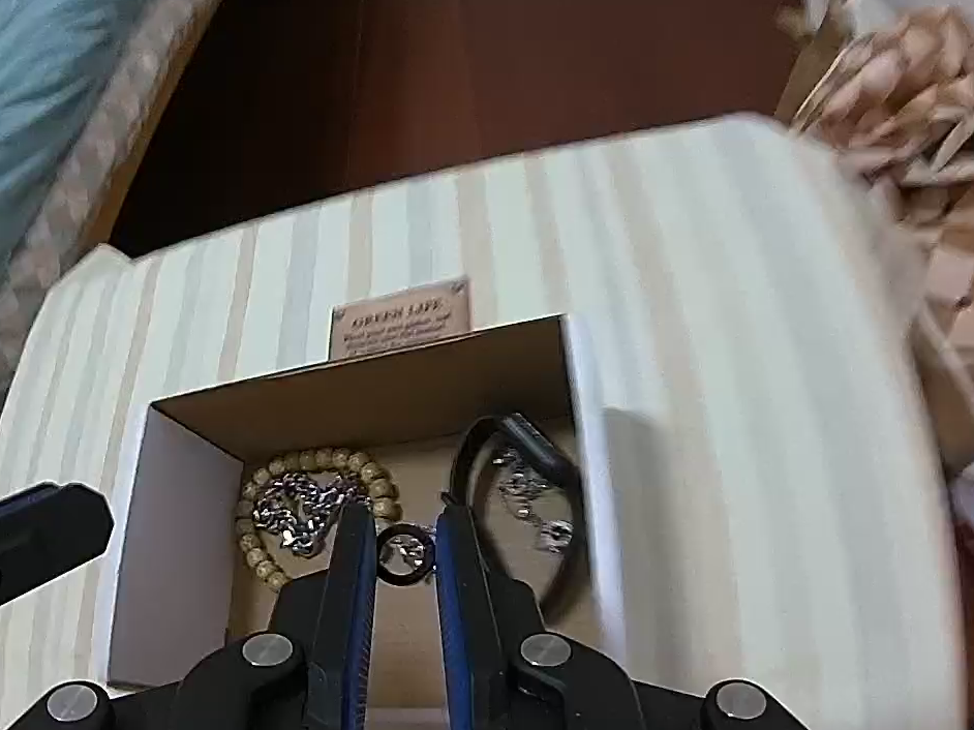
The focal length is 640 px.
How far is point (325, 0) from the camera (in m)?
1.58
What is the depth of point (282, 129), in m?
1.29
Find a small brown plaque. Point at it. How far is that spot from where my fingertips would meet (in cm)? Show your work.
Where the fingertips would meet: pixel (408, 539), depth ≈ 12.9 cm
Small brown plaque: pixel (417, 315), depth ≈ 31.4 cm
Forward = object depth − fingertip depth = 31.4 − 12.9 = 18.5 cm
Right of the fingertips ≈ 0.6 cm
Down from the fingertips ≈ -6.0 cm
Straight-line distance = √(forward² + right² + down²) = √(18.5² + 0.6² + (-6.0)²) = 19.5 cm
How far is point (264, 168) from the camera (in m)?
1.24
